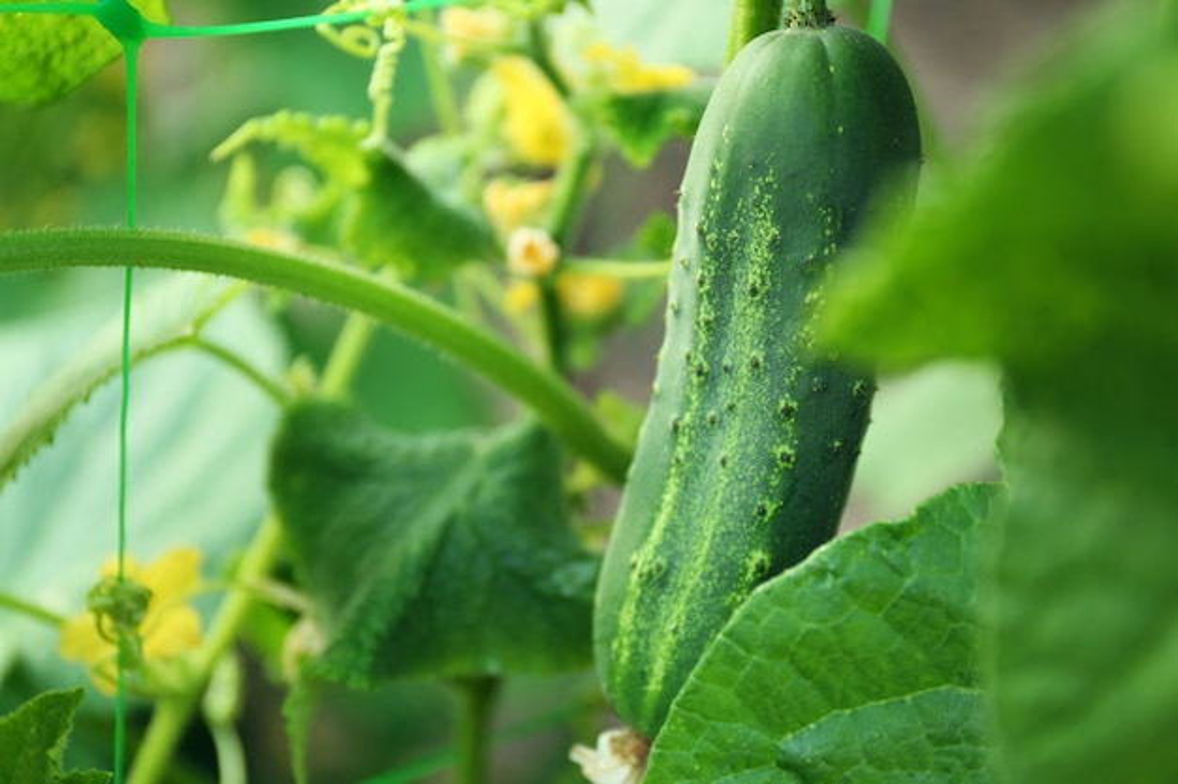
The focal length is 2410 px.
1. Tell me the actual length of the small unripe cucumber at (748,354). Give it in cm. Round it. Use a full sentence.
The overall length of the small unripe cucumber at (748,354) works out to 12 cm.
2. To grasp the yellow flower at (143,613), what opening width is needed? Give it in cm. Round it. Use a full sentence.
In reality, the yellow flower at (143,613) is 3 cm wide.
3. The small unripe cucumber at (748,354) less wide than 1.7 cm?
no
